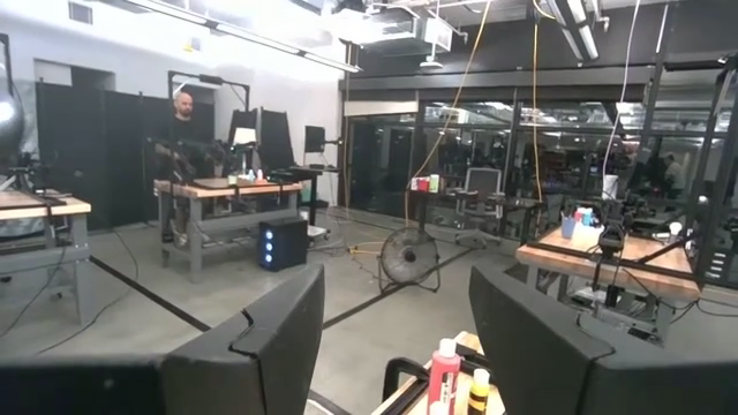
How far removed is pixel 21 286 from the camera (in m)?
2.81

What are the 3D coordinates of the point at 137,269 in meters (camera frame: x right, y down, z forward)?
(-2.265, 0.562, 3.595)

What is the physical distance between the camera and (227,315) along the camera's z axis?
9.410 ft

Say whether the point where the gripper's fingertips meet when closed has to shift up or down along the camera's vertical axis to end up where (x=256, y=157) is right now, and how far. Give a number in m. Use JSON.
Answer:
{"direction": "up", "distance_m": 0.595}

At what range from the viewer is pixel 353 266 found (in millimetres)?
4116

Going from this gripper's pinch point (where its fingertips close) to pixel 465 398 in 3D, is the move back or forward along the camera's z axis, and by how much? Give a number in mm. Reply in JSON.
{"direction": "forward", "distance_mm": 659}

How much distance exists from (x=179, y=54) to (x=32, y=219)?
10.112 feet

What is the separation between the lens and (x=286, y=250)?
13.000 ft

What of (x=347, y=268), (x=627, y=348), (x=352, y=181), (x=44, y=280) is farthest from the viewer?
(x=352, y=181)

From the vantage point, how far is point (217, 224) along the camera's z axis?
11.798ft

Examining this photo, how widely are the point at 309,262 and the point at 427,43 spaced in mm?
3475

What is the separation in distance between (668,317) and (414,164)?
422.3 centimetres

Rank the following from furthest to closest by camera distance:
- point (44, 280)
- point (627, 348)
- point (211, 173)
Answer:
point (211, 173), point (44, 280), point (627, 348)

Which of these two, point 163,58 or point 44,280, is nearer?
point 44,280

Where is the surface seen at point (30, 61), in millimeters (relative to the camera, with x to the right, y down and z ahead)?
(-3501, -1538, 3803)

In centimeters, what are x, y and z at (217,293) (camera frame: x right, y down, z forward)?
(-133.1, 71.1, 322.0)

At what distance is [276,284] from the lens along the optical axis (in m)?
3.52

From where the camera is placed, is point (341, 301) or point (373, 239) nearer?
point (341, 301)

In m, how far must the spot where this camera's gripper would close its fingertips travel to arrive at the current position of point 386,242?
3.56

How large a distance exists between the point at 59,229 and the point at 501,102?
489.7 cm

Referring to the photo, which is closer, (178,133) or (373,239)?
(178,133)

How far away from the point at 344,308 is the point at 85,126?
346.2 cm

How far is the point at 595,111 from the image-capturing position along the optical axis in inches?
178.29

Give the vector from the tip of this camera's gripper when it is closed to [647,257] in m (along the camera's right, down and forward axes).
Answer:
(1.362, 0.211, 1.726)

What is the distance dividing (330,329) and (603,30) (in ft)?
15.01

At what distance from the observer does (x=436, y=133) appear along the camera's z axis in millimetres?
5516

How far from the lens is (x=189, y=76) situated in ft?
13.39
